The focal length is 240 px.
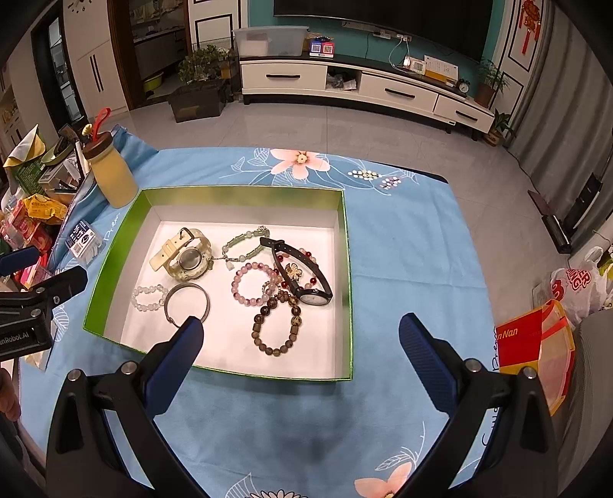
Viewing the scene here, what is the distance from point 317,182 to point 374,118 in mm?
1470

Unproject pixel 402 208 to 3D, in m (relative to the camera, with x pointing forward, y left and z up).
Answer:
(0.361, -0.163, 0.068)

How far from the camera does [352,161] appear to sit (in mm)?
417

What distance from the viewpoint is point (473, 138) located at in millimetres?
1529

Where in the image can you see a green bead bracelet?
(245, 243)

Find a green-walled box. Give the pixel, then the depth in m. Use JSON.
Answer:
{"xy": [118, 237], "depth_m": 0.226}

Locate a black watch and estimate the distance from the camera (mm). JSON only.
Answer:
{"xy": [303, 274], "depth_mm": 286}

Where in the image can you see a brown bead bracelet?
(277,325)

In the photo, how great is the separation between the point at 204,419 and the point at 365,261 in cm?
27.5

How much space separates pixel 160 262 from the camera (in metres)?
0.226

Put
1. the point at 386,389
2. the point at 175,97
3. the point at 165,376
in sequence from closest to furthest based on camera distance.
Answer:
the point at 165,376, the point at 386,389, the point at 175,97

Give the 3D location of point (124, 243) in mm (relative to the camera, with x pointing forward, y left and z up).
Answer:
(238, 227, 7)

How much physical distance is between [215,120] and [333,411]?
171.6cm

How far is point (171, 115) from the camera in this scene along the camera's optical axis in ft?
4.914

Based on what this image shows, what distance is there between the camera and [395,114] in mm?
1503

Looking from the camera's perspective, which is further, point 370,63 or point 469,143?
point 469,143

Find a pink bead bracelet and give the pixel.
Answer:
(250, 283)

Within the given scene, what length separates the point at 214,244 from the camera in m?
0.304

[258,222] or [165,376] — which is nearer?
[165,376]

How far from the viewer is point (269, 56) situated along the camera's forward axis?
1184 mm

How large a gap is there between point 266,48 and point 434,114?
1.316 metres

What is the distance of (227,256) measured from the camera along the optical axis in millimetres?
292

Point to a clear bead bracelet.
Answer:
[149, 296]
